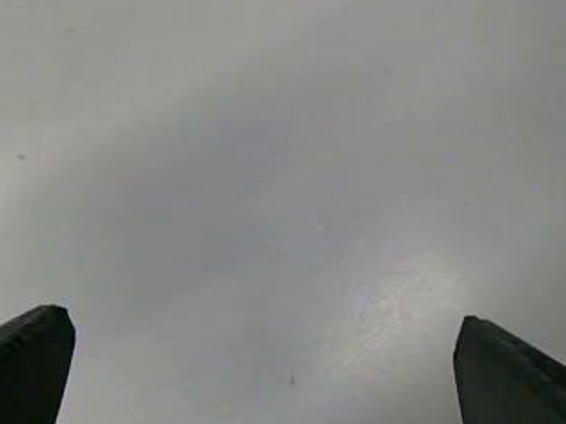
1. between the surface at 537,392 and the surface at 250,299 which is further from camera
the surface at 250,299
2. What's the distance to the surface at 59,26 from the camera position (centimetres)?
about 34 centimetres
3. is the camera less than 20 centimetres away from the surface at 339,381
(yes/no)
no
4. Compute the norm of the vector from the surface at 175,222 to the surface at 250,299. Report lengths in centimetres.
about 6 centimetres
5. What distance separates the surface at 164,248 from the camera (centimetres)?
about 36 centimetres
6. What's the distance from my viewpoint to the surface at 175,222 (centimetres)?
about 36 centimetres
